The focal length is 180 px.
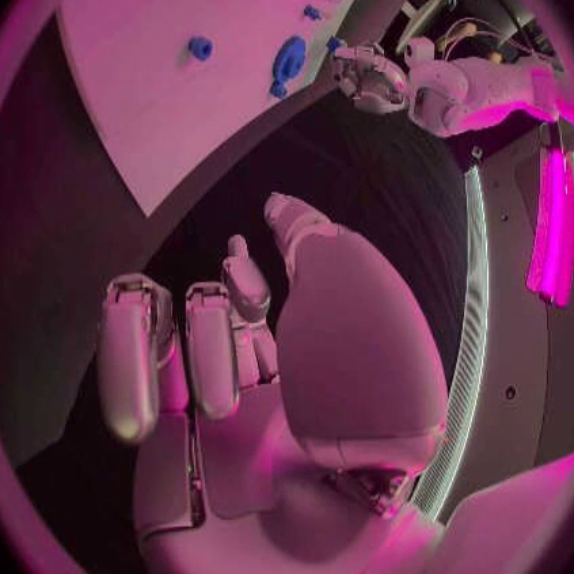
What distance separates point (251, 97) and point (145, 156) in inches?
6.16

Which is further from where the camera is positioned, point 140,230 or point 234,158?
point 234,158

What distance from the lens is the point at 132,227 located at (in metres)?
0.164

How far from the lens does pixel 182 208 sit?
9.72 inches

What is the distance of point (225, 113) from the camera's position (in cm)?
17.6

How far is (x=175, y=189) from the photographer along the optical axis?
20.3 centimetres

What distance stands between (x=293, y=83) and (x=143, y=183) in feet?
0.931

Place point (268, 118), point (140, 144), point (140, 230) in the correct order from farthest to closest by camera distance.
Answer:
point (268, 118) → point (140, 230) → point (140, 144)

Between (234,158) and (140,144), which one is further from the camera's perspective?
(234,158)

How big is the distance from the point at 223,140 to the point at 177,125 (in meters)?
0.099

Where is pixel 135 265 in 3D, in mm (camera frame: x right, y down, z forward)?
(-216, -22, 207)

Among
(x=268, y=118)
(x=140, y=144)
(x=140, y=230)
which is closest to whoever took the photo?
(x=140, y=144)

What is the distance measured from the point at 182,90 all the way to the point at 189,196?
0.513ft

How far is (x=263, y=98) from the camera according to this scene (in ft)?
0.709

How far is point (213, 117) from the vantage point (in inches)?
6.47

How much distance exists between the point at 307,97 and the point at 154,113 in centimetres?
40.3

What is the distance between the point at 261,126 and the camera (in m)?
0.299

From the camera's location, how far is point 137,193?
0.448ft

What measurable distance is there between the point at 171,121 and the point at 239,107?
10.8cm

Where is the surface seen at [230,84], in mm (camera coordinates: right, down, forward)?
(-62, -174, 144)

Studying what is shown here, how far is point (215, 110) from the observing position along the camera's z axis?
15.7 centimetres

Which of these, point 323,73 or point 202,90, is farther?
point 323,73

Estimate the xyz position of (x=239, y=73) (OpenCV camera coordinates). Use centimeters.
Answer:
(-5.2, -18.5, 14.2)
